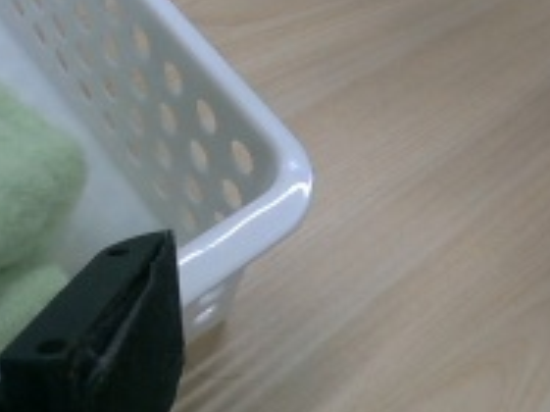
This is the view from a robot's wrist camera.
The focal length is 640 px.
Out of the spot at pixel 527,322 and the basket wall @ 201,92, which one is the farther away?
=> The farther one is the spot at pixel 527,322.
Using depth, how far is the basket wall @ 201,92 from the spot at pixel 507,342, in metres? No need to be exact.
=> Just about 0.14 m.
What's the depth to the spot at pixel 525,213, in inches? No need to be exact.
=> 10 in from the camera.
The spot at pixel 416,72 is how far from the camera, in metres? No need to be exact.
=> It's roughly 0.30 m from the lens.
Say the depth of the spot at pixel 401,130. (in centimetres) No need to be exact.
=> Depth: 27 cm.
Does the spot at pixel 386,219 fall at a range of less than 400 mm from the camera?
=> Yes
